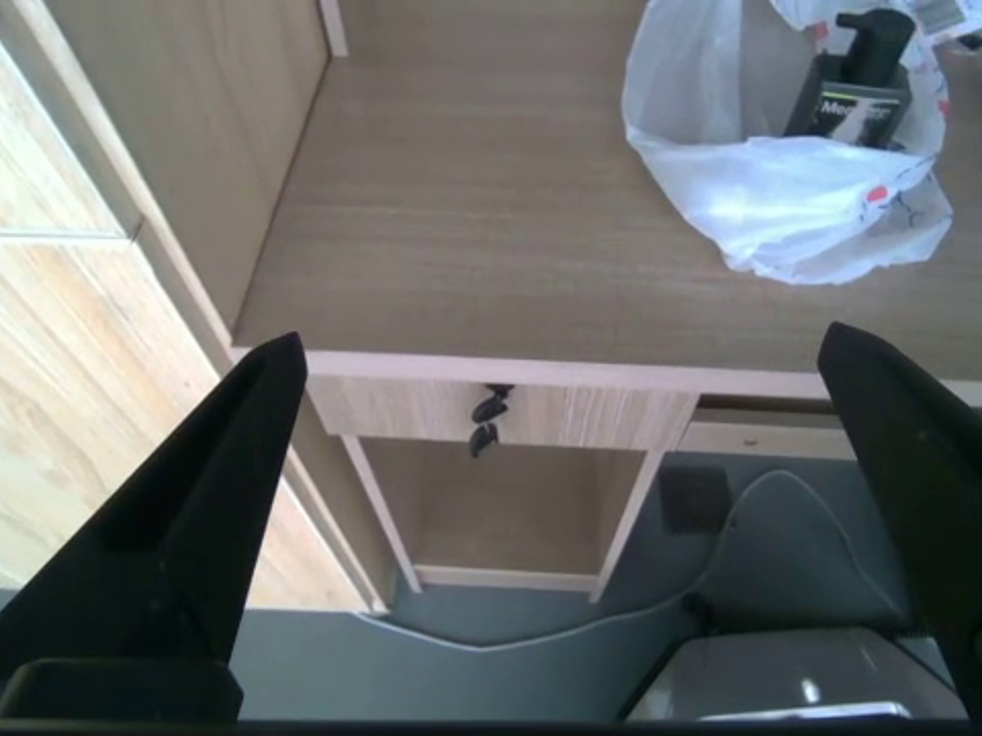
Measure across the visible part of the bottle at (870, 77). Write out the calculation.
Physical size ~ 6.1 cm
Edges: (811, 69), (906, 82)
Size in the image = sqrt((906 - 811)**2 + (82 - 69)**2) = 96 px
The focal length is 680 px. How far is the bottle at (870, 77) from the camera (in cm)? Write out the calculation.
Depth = focal length * physical size / size in the image = 680 * 6.1 / 96 = 43.2 cm
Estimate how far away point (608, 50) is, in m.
0.627
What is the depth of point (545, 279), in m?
0.472
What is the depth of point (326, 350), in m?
0.436
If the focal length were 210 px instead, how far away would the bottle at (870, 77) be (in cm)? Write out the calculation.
Depth = focal length * physical size / size in the image = 210 * 6.1 / 96 = 13.3 cm
